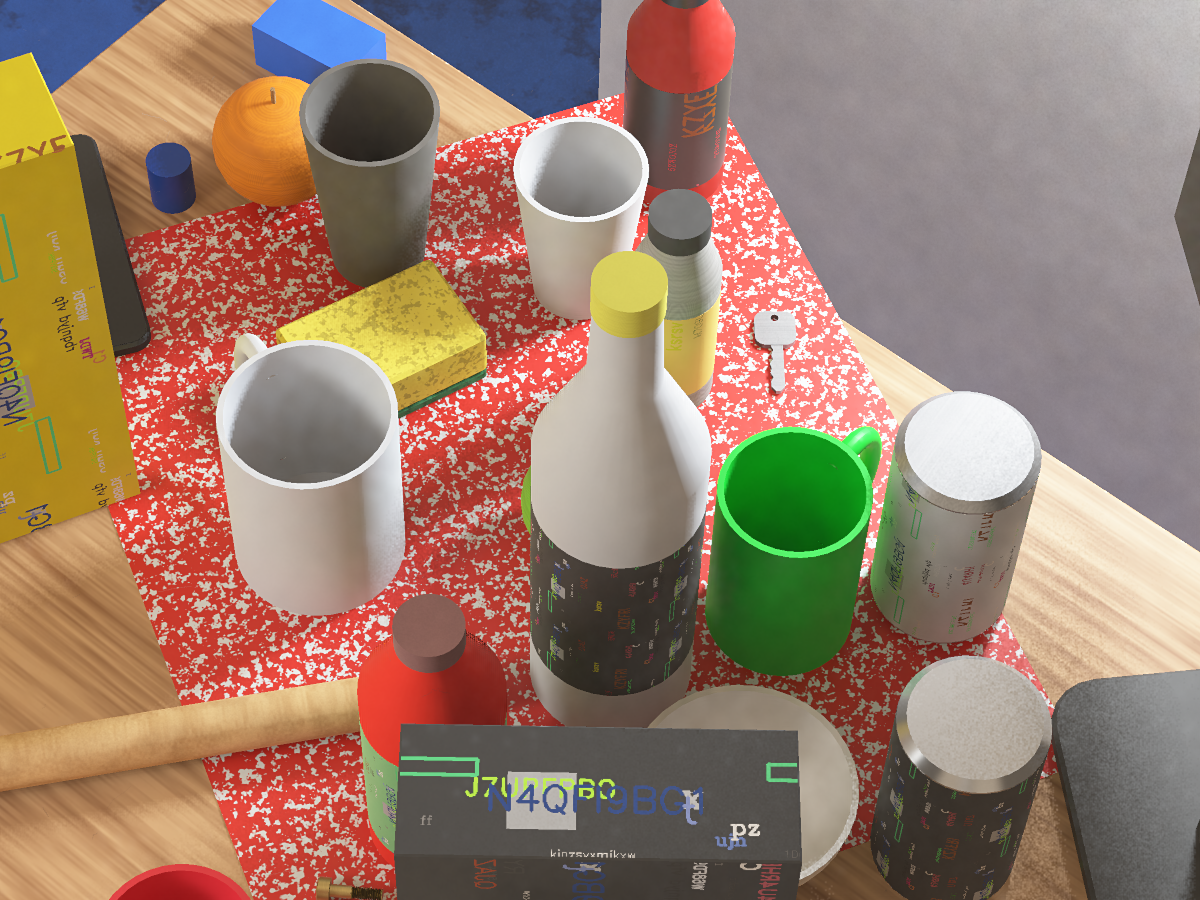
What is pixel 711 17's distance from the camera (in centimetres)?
148.1

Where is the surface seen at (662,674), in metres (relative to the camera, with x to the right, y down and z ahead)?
(0.028, 0.102, 1.369)

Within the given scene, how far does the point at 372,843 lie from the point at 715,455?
0.267 m

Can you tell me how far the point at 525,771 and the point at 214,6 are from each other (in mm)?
634

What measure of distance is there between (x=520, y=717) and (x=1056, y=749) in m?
0.249

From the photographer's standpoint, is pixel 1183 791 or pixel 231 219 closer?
pixel 1183 791

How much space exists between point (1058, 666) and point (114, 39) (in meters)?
1.310

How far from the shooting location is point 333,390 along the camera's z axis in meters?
1.418

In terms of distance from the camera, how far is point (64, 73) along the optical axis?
247.6 cm

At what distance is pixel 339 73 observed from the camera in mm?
1483

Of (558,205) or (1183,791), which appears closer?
(1183,791)

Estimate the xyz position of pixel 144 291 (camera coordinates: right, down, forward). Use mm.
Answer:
(-232, -81, 1541)

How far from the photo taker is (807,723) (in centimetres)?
137.1

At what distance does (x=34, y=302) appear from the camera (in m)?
1.322

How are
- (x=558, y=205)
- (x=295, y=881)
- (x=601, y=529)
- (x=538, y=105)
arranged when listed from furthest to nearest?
(x=538, y=105)
(x=558, y=205)
(x=295, y=881)
(x=601, y=529)

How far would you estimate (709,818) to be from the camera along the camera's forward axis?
1.157 m

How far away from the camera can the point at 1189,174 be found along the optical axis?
1386 mm
